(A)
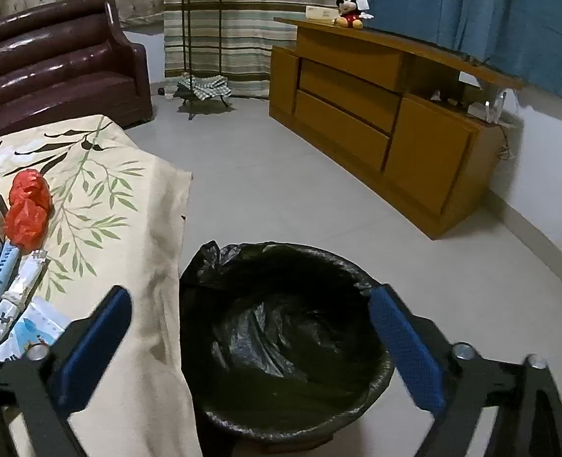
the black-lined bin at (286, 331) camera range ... 0.41 m
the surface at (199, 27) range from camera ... 1.72 m
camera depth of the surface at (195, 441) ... 0.16 m
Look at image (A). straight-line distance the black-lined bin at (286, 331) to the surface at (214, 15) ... 2.08 m
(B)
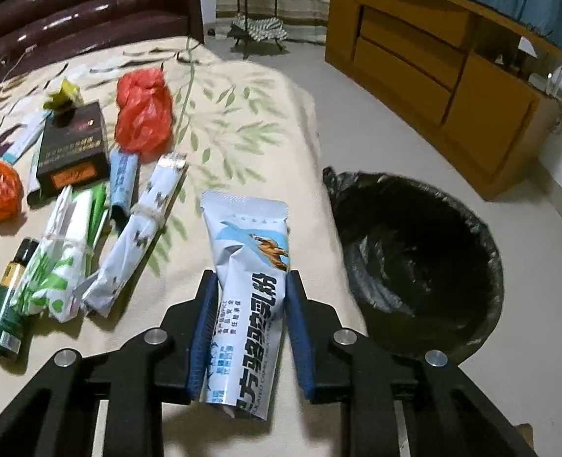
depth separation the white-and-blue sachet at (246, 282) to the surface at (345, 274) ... 0.05 m
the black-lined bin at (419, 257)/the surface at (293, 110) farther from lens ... The black-lined bin at (419, 257)
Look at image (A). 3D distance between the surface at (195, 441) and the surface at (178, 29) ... 2.43 m
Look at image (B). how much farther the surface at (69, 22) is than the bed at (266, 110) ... 0.99 m
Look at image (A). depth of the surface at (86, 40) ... 1.53 m
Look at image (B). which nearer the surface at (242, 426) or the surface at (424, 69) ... The surface at (242, 426)
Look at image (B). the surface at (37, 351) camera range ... 0.11 m
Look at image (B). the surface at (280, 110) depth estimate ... 0.24 m
